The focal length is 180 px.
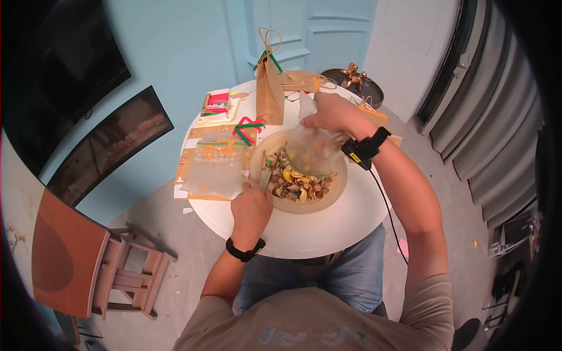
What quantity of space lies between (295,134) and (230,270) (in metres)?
0.378

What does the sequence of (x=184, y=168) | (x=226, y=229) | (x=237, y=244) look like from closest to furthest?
1. (x=237, y=244)
2. (x=226, y=229)
3. (x=184, y=168)

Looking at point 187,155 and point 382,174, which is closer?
point 382,174

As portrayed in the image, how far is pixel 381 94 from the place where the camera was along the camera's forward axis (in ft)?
3.585

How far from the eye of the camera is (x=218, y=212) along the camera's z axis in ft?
1.678

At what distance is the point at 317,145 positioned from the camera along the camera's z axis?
42.8cm

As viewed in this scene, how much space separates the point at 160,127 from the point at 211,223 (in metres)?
0.806

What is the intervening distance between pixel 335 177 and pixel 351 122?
0.900 ft

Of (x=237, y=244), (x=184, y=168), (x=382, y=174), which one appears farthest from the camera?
(x=184, y=168)

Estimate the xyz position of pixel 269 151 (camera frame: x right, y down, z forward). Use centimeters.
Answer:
(-1.7, -6.4, 58.5)

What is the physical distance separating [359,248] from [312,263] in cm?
41.8

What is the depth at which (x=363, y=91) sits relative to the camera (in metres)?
1.126

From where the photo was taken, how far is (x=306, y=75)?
871 mm

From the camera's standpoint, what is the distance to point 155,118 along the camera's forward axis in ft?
2.884

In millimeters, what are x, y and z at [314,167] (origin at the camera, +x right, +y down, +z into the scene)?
(107, -10, 481)

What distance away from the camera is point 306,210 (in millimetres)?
473

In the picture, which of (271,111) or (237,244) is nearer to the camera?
(237,244)

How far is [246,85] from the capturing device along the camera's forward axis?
90.2 centimetres

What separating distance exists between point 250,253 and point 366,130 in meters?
0.360

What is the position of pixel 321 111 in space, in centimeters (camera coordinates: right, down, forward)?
(9.4, -12.0, 34.0)

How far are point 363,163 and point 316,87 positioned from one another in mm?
624

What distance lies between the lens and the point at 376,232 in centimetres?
54.8

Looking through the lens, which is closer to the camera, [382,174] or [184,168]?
[382,174]
